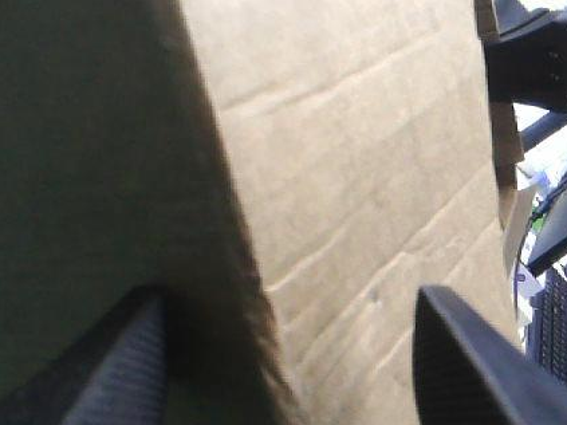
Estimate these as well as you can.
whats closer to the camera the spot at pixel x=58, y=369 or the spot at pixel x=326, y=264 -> spot at pixel x=58, y=369
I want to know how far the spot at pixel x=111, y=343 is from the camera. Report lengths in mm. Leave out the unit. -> 95
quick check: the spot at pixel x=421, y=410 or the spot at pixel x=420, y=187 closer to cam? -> spot at pixel x=421, y=410
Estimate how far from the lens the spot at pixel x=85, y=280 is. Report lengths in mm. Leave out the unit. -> 129
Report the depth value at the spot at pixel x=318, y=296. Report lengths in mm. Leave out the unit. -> 130
